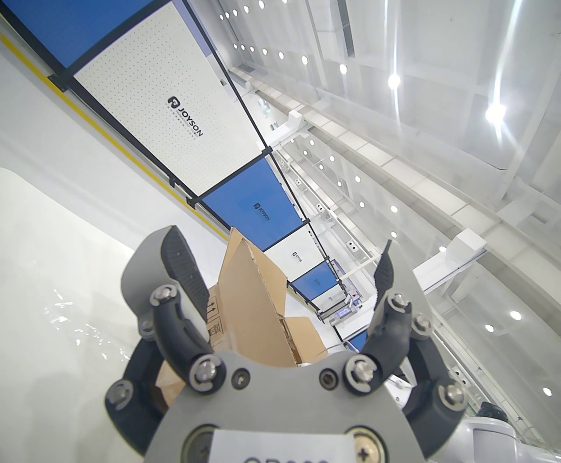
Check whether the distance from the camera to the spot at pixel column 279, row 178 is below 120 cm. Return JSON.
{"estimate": false}

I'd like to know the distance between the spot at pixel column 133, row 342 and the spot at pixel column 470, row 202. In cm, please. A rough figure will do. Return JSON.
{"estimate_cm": 731}

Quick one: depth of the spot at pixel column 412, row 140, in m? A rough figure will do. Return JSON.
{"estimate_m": 6.04}

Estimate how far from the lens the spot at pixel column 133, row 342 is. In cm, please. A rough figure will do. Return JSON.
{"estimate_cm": 34}

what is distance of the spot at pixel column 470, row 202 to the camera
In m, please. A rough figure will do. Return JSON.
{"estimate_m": 5.38}

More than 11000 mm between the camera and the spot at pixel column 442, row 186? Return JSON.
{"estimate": false}

